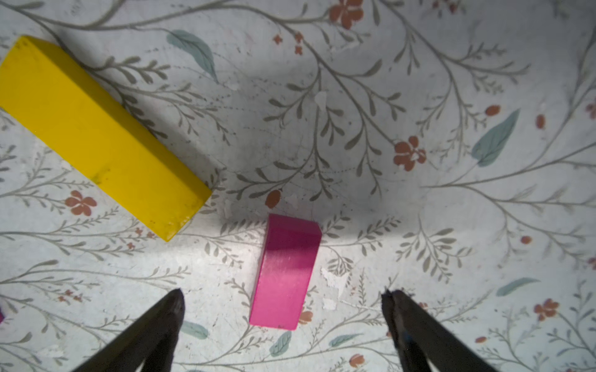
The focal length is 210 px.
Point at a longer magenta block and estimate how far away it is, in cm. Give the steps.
Pixel: (292, 241)
Opposite edges: (275, 327), (296, 218)
Size in pixels = √((296 − 275)² + (327 − 218)²) = 111 px
Real size ≈ 6.2 cm
Distance from the camera = focal length × real size ÷ size in pixels = 210 × 6.2 ÷ 111 = 11.7 cm
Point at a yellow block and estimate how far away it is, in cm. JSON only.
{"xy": [52, 97], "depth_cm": 8.5}
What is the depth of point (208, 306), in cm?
13.2
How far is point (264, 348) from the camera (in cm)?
14.3
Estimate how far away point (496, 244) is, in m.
0.137
